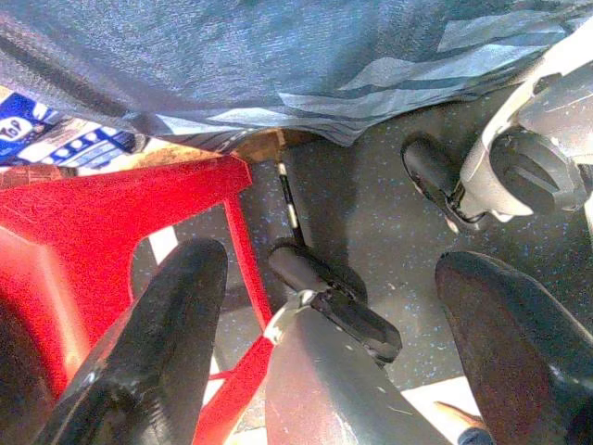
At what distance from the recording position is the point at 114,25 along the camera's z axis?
17.1cm

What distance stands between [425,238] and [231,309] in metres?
0.37

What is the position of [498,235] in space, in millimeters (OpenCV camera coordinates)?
(353, 24, 670)

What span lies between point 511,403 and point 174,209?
0.35 metres

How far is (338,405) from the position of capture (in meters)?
0.17

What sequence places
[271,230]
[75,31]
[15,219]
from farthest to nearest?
[271,230], [15,219], [75,31]

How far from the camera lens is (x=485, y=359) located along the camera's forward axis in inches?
3.16

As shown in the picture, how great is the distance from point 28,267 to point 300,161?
0.49 metres

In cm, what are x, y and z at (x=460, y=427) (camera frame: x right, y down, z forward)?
(27.0, 34.6, 63.5)

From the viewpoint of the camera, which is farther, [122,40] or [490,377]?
[122,40]

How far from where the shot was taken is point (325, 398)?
181mm

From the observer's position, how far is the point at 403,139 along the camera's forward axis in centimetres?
66.0

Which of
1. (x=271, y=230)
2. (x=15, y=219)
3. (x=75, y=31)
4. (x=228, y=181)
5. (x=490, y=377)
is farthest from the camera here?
(x=271, y=230)

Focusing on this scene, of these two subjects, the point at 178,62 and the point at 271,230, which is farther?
the point at 271,230

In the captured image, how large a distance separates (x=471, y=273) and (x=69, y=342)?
0.24 metres

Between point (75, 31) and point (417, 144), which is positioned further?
point (417, 144)

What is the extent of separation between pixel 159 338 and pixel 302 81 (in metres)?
0.24

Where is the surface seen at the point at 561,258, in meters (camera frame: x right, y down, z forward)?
(0.462, 0.065, 0.669)

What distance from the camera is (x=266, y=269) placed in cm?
68.3

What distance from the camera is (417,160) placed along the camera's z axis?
603mm

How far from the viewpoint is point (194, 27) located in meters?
0.18

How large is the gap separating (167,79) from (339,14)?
106 millimetres

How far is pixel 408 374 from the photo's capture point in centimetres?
71.3
